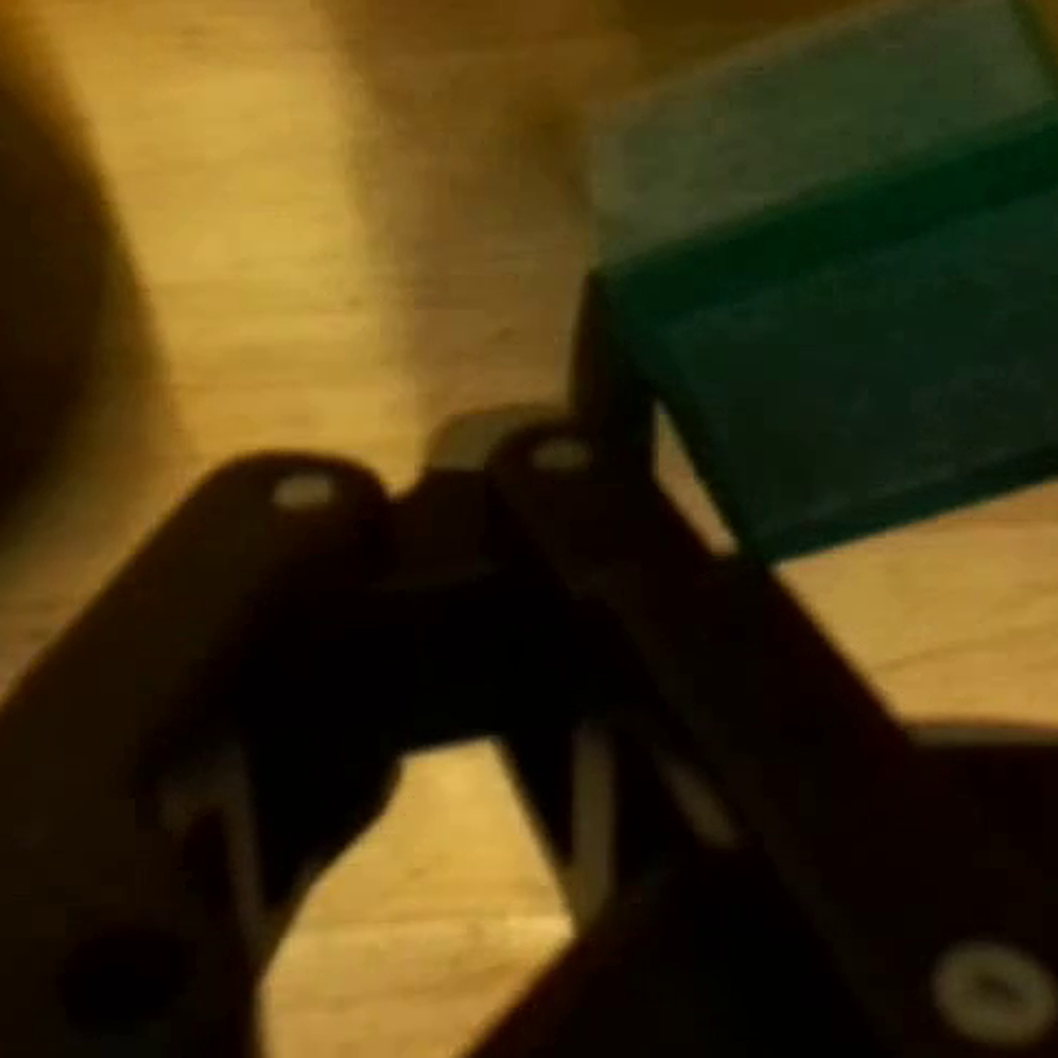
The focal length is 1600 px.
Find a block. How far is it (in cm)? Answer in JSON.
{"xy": [884, 251], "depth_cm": 13.0}
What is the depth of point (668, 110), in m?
0.145
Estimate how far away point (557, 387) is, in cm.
20.4
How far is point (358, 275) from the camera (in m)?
0.198
